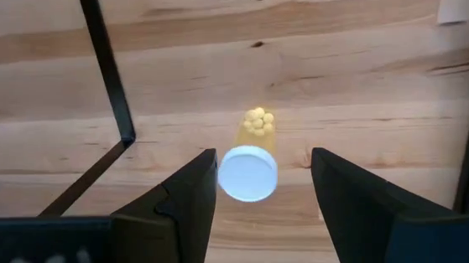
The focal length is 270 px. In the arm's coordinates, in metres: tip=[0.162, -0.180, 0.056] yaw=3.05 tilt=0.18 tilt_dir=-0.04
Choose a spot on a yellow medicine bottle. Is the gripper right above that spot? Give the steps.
Yellow medicine bottle: at (247, 167)
Going straight down, the gripper lands at: (280, 101)
Gap right in the picture ≈ -0.009 m
Gap up in the picture ≈ -0.009 m
Picture right, in the arm's axes = (cos(yaw), sin(yaw)) = (cos(3.05), sin(3.05)) = (-0.996, 0.091)
Picture up, in the arm's axes = (-sin(yaw), cos(yaw)) = (-0.091, -0.996)
Move = gap right · picture right + gap up · picture up = -0.009 · (-0.996, 0.091) + (-0.009) · (-0.091, -0.996) = (0.010, 0.008) m
Target = tip + move = (0.162, -0.180) + (0.010, 0.008) = (0.172, -0.172) m
Distance to move = √(0.010² + 0.008²) = 0.013 m
Lined up (within 0.02 m)? 0.013 < 0.02, so yes
